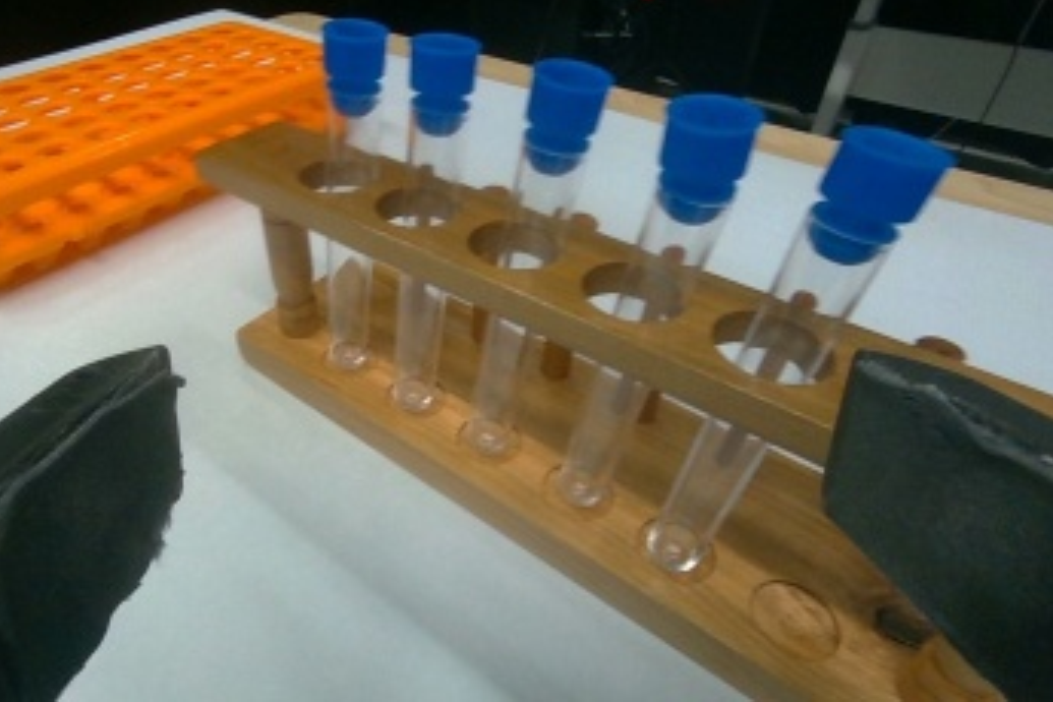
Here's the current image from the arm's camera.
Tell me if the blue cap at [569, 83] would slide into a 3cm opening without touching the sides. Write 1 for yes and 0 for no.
1
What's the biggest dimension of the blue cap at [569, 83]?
2.2cm
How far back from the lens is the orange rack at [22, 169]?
27.7cm
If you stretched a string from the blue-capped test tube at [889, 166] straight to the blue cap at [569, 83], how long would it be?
6.1cm
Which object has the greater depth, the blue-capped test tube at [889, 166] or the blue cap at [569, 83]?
the blue cap
